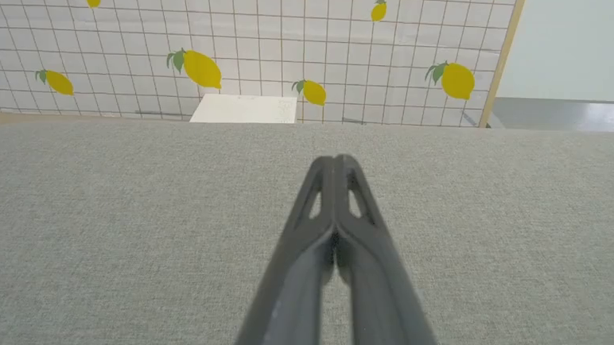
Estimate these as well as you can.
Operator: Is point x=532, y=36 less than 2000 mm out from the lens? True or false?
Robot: True.
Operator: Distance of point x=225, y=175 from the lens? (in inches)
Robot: Close to 13.3 in.
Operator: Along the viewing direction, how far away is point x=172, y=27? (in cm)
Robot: The depth is 83.1 cm.
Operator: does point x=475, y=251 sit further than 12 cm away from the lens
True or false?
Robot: True.
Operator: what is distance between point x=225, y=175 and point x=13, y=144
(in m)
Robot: It's about 0.231 m.
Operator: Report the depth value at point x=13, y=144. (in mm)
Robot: 389 mm, roughly.
